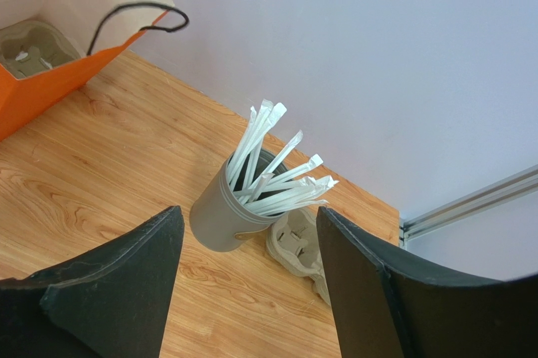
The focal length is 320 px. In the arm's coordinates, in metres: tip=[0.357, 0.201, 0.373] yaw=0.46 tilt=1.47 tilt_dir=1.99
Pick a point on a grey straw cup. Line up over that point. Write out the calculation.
Grey straw cup: at (225, 216)
Where the gripper would land: (136, 325)
Gap right in the image: about 0.076 m
Gap up in the image: about 0.123 m
Image right, in the arm's axes = (cos(yaw), sin(yaw)) = (cos(0.46), sin(0.46)) = (0.896, 0.444)
Image up, in the arm's axes = (-sin(yaw), cos(yaw)) = (-0.444, 0.896)
Move = gap right * image right + gap up * image up = 0.076 * (0.896, 0.444) + 0.123 * (-0.444, 0.896) = (0.013, 0.144) m
New position = tip + move = (0.357, 0.201) + (0.013, 0.144) = (0.370, 0.345) m
Distance to move = sqrt(0.013^2 + 0.144^2) = 0.145 m
Lined up before moving (within 0.02 m)? 0.145 >= 0.02, so no
